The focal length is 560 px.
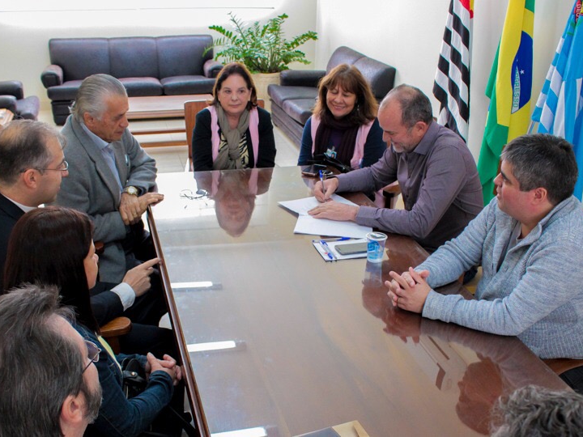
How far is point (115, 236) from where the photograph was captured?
8.15ft

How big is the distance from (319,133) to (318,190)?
75cm

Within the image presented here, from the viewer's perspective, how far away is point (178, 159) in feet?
18.9

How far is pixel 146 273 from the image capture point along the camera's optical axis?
2.15 meters

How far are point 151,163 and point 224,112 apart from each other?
1.74 feet

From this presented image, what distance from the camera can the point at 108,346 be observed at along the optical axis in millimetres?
1678

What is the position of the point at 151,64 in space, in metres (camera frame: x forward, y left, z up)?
(7.45, 1.87, 2.05)

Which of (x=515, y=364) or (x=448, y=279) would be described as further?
(x=448, y=279)

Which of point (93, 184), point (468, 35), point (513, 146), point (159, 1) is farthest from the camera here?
point (159, 1)

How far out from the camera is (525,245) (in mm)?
1698

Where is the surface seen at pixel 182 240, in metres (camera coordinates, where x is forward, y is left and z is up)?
(2.20, 0.43, -0.09)

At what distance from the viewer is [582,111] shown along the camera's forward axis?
123 inches

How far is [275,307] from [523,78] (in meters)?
2.62

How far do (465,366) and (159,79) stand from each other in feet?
22.3

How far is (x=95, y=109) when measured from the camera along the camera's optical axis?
2.47 metres

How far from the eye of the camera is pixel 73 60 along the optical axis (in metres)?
7.15

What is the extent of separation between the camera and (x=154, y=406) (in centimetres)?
155

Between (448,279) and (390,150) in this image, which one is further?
(390,150)

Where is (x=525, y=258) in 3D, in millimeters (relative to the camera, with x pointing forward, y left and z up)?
(1685, -707, -121)

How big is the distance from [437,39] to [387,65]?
94 centimetres

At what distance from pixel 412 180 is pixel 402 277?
90cm

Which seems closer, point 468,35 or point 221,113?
point 221,113

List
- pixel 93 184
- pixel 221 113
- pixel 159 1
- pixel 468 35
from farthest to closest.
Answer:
pixel 159 1
pixel 468 35
pixel 221 113
pixel 93 184
